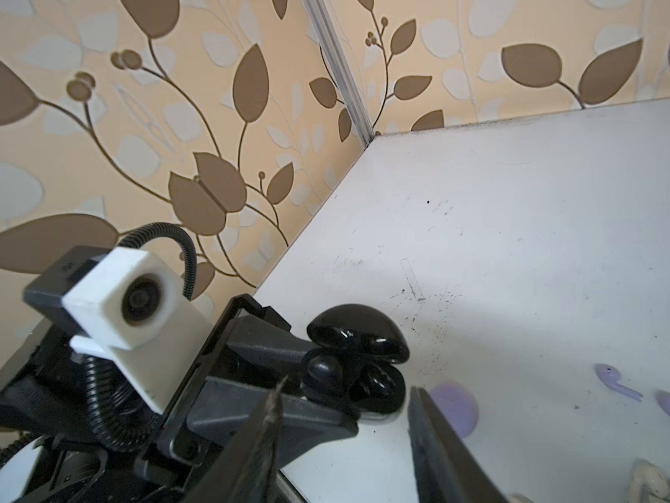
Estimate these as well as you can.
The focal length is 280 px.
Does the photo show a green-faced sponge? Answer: no
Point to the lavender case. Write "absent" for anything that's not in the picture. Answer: 454,405
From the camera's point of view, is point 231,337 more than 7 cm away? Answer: yes
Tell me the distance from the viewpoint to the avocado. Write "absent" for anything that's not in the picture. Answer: absent
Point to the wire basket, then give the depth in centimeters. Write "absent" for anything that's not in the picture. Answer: absent
